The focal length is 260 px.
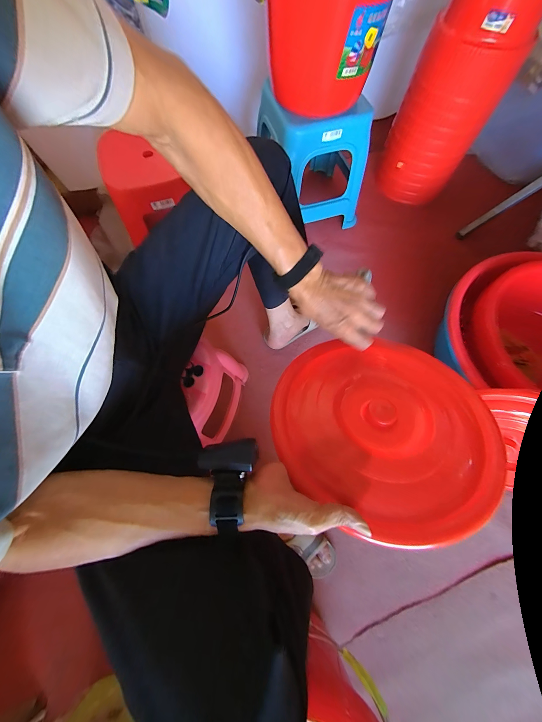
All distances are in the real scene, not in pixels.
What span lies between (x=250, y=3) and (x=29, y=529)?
1276mm

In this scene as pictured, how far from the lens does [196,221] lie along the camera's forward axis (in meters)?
0.394

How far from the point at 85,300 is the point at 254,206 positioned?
205mm

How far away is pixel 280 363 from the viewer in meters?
0.802

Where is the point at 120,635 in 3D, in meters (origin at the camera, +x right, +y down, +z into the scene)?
(-0.135, 0.247, 0.230)

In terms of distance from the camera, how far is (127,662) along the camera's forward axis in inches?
8.57

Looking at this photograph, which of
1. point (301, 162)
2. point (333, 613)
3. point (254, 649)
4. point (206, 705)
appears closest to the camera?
point (206, 705)

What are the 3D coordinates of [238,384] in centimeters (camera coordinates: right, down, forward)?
(-8.5, 6.1, 67.5)

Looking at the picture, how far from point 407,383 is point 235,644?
36.4 centimetres

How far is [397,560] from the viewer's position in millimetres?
610

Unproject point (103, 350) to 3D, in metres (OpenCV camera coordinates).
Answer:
(-0.187, -0.012, 0.286)

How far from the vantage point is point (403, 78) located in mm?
1010

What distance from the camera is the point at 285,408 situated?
1.307 ft

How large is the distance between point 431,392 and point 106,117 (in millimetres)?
473

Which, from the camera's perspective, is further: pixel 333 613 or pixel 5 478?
pixel 333 613

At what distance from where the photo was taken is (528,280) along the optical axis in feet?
2.206

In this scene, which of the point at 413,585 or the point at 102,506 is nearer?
the point at 102,506

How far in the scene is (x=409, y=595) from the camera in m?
0.588

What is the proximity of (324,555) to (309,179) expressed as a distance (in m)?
1.350

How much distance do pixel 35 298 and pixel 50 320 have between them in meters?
0.021

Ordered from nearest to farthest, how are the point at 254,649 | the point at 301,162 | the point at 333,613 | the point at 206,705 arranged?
the point at 206,705 → the point at 254,649 → the point at 333,613 → the point at 301,162

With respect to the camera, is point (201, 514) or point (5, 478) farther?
point (201, 514)

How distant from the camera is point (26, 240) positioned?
0.624ft
